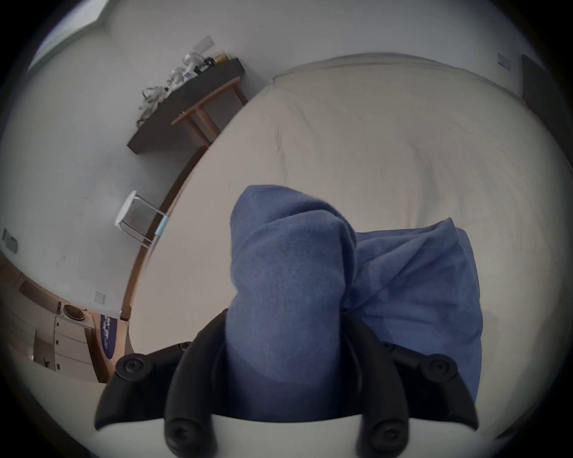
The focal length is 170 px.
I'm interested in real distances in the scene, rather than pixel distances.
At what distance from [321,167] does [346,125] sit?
0.123 metres

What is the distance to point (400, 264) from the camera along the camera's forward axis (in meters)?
0.111

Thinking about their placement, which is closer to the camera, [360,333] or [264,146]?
[360,333]

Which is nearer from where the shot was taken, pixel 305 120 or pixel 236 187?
pixel 236 187

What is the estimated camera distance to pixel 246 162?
11.92 inches

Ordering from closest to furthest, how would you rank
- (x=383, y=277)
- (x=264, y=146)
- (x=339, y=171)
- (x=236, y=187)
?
(x=383, y=277) < (x=339, y=171) < (x=236, y=187) < (x=264, y=146)

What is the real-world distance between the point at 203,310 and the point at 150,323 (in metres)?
0.154

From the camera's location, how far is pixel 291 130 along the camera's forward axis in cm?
31.1

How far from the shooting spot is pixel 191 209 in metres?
0.300

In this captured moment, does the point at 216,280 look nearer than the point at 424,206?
No

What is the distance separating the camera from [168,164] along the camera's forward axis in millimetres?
1309

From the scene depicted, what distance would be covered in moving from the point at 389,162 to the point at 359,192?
72 mm

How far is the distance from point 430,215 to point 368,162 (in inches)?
4.29

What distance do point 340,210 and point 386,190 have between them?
2.50 inches

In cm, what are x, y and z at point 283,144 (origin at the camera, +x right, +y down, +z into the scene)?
(-0.6, -16.1, 29.2)

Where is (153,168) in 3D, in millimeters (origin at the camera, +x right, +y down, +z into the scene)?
(-1220, -563, 1172)

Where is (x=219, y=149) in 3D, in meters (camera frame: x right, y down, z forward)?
(-0.175, -0.211, 0.391)

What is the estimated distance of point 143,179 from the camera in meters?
1.111

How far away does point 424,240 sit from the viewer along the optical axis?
0.109 metres

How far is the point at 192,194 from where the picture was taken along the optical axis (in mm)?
326

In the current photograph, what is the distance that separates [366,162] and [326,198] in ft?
0.271

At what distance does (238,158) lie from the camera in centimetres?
32.7

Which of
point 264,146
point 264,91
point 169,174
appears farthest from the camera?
point 169,174
